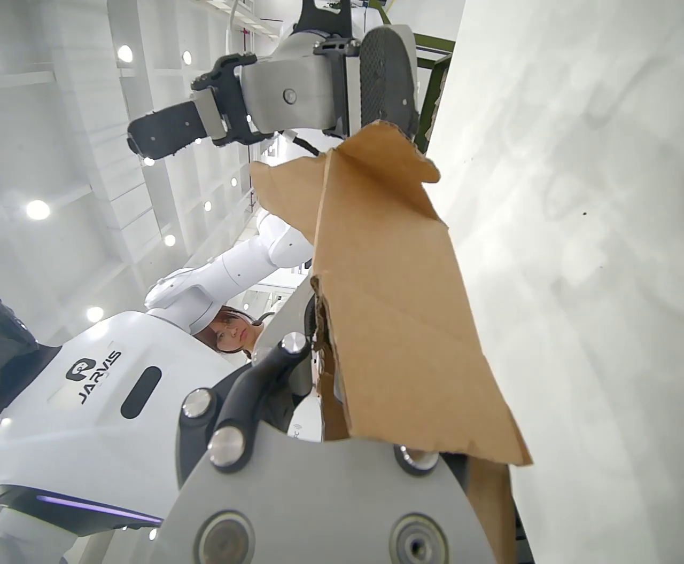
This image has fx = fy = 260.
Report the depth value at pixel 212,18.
483.0 centimeters.
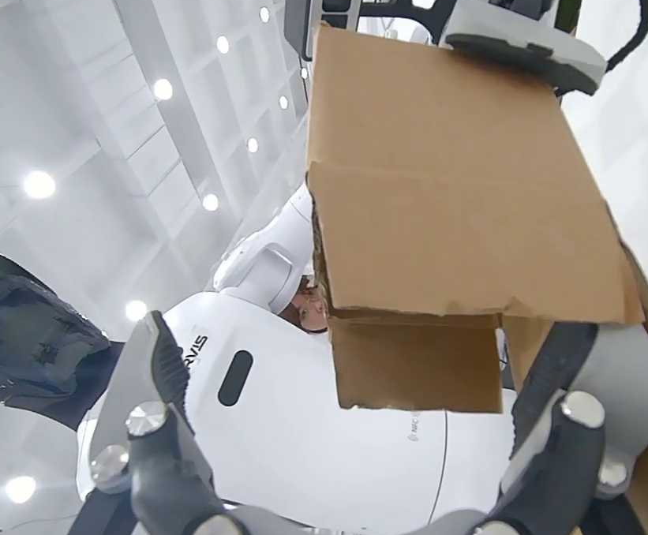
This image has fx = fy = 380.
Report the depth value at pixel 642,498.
7.4 centimeters.
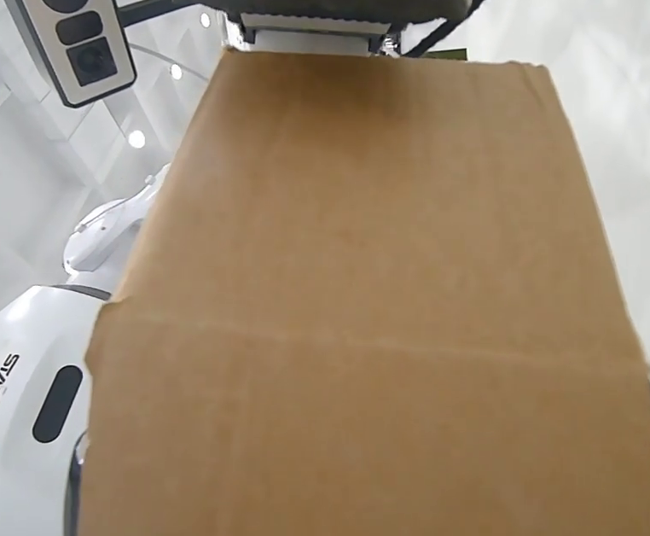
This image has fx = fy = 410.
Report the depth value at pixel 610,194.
22.7 centimeters.
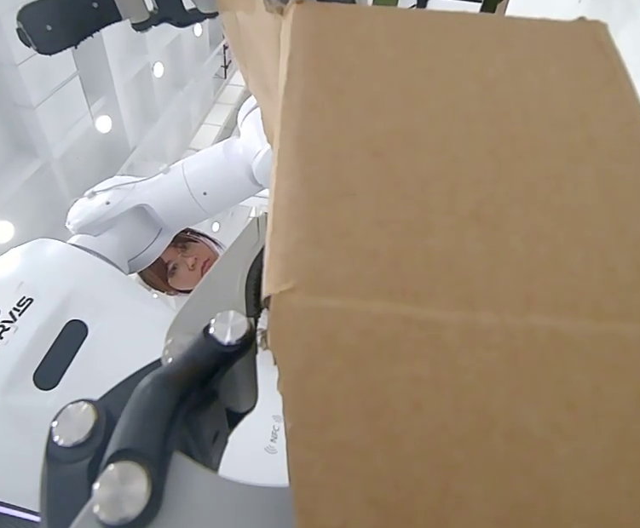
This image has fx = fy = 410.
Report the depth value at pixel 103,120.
496.8 centimeters.
